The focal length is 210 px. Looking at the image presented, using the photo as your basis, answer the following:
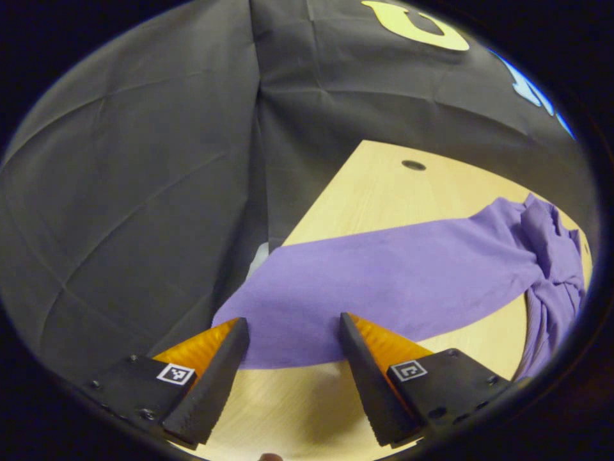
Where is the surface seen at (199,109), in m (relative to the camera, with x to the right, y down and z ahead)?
(-0.354, -0.476, 0.511)

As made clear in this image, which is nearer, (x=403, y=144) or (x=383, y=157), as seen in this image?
(x=383, y=157)

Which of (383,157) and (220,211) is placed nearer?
(383,157)

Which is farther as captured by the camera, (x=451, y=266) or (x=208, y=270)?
(x=208, y=270)

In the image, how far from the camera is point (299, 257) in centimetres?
21.0

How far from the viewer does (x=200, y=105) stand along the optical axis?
50.8 centimetres

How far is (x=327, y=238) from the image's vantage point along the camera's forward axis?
9.11 inches

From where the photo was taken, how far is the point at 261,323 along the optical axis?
0.151 m

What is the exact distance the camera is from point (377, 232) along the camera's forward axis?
23.6 cm

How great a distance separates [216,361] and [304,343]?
0.257 feet

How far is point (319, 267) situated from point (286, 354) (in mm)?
99

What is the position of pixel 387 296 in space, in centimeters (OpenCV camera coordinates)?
(7.4, 6.7, 16.7)

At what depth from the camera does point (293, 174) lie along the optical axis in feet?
2.903

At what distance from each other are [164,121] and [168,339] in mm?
886

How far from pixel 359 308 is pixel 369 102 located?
0.672 meters

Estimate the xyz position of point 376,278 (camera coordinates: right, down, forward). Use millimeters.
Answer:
(67, 52, 184)

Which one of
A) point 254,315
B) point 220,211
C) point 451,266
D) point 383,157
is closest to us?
point 254,315

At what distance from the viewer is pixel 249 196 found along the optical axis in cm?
88.0

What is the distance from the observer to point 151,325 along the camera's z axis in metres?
0.488

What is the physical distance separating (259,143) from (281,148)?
11.5 centimetres

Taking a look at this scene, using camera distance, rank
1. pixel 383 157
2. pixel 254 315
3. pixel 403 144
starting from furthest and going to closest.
pixel 403 144, pixel 383 157, pixel 254 315

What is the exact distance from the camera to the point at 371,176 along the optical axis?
373mm

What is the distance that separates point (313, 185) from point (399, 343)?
32.60 inches
